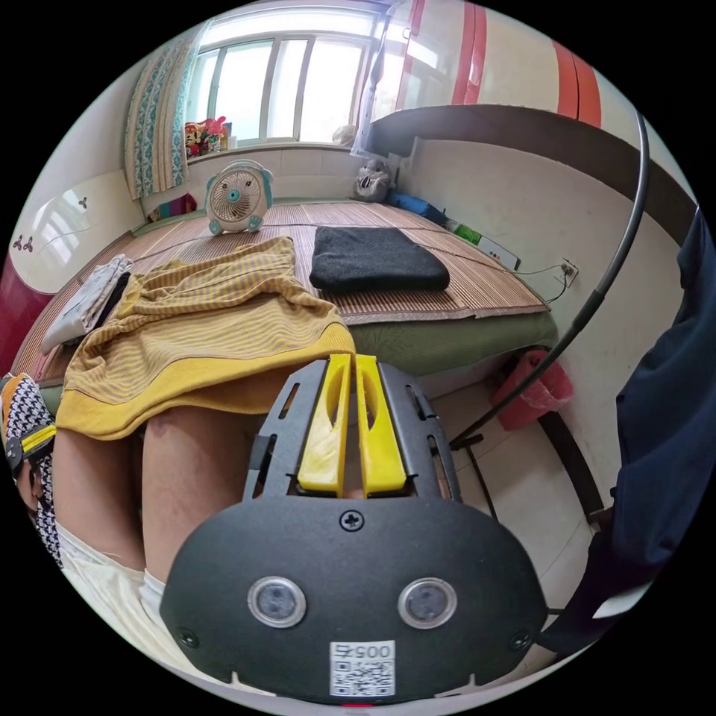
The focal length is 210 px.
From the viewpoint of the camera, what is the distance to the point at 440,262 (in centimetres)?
56.2

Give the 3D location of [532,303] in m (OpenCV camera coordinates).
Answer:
(0.695, -0.228, 0.660)

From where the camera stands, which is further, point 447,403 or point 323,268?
point 447,403

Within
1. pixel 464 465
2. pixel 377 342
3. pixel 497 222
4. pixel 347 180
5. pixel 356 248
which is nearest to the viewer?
pixel 377 342

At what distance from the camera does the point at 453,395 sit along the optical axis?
1.061 m

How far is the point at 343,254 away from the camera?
1.845 feet

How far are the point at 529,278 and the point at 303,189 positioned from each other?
1.998 m

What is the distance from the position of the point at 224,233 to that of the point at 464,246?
1.244 metres

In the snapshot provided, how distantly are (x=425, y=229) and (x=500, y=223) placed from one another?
0.527 m

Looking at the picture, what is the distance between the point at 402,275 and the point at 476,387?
922mm

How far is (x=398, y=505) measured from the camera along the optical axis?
0.048m

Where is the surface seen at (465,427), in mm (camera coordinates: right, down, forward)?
(523, 337, 942)

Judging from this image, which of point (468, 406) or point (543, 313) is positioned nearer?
point (543, 313)

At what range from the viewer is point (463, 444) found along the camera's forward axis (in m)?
0.852

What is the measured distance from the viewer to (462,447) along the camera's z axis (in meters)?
0.861

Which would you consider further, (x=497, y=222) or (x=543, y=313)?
(x=497, y=222)

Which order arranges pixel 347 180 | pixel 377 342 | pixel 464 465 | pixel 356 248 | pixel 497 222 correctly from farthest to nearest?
pixel 347 180 → pixel 497 222 → pixel 464 465 → pixel 356 248 → pixel 377 342

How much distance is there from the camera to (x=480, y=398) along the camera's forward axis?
3.523ft

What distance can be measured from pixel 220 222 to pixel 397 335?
0.971 meters

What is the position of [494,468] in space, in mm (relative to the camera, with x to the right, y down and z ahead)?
(644, 522, 808)

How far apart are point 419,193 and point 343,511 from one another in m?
2.279

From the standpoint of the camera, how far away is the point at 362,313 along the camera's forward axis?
0.456 m

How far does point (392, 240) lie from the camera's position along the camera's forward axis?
66.2 cm
